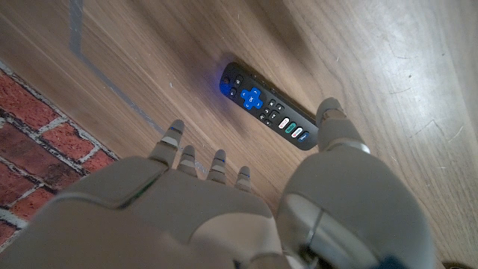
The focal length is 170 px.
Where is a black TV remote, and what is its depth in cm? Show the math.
Location: (252, 93)
Edge pixels: (260, 120), (279, 94)
Size in pixels = √((279 - 260)² + (120 - 94)²) = 32 px
Actual size ≈ 3.7 cm
Distance = focal length × actual size / size in pixels = 170 × 3.7 / 32 = 19.7 cm
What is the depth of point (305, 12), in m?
0.147
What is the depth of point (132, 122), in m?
0.353
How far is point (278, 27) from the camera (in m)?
0.161
